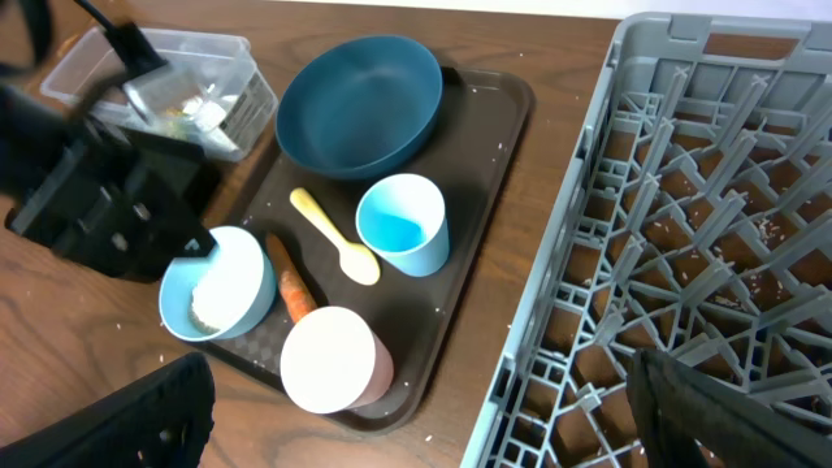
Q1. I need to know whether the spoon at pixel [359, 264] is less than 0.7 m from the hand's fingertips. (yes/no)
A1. Yes

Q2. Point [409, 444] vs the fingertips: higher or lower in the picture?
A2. Lower

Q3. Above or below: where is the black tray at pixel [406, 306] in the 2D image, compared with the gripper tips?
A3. Above

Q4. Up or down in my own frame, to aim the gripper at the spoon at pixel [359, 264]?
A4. Down

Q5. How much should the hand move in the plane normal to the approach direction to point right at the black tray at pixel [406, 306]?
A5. Left by 0.007 m, then down by 0.162 m

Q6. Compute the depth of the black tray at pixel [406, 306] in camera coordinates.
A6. 0.405 m

